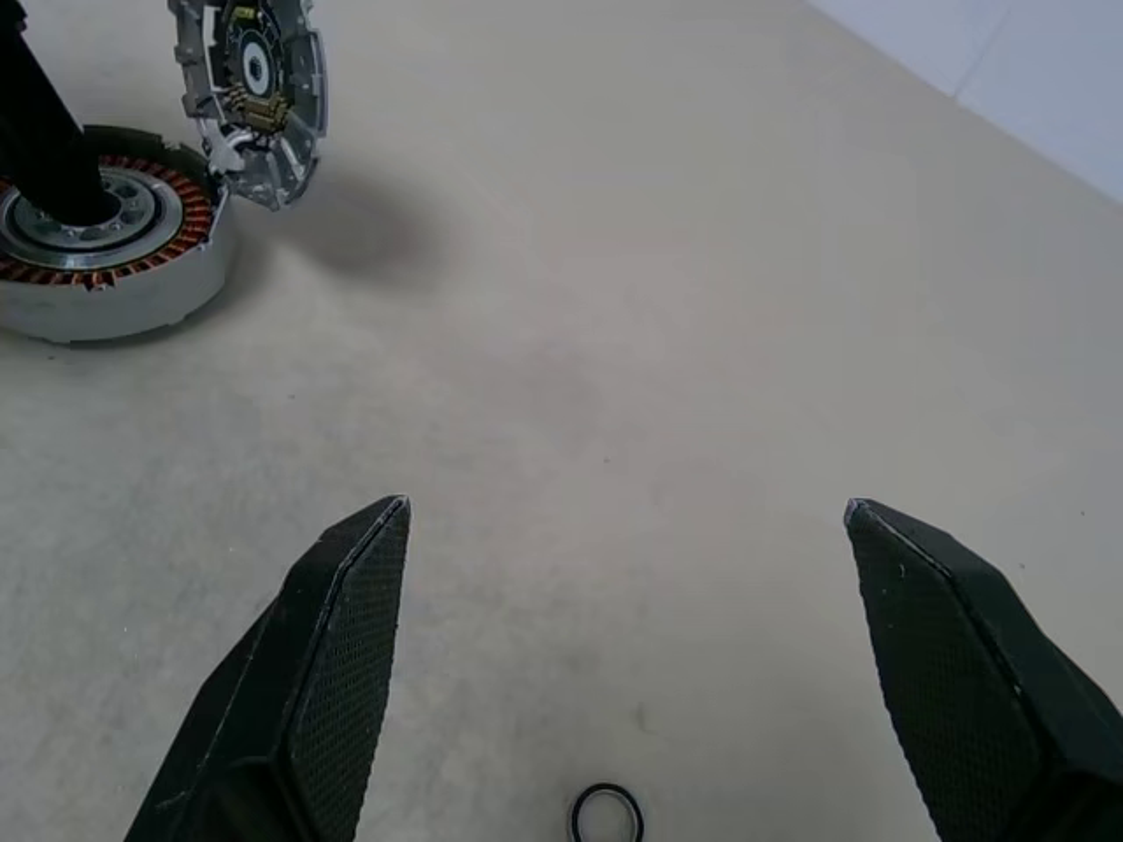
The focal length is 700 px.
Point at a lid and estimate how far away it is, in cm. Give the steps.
Position in the image: (251, 57)
Opposite edges: (185, 110), (326, 90)
Span in pixels = sqrt((326 - 185)^2 + (110 - 90)^2) = 142 px
Actual span ≈ 4.6 cm
Depth = focal length * actual span / span in pixels = 700 * 4.6 / 142 = 22.7 cm
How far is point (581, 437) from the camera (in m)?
0.234
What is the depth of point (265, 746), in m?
0.061
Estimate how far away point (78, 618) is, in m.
0.172
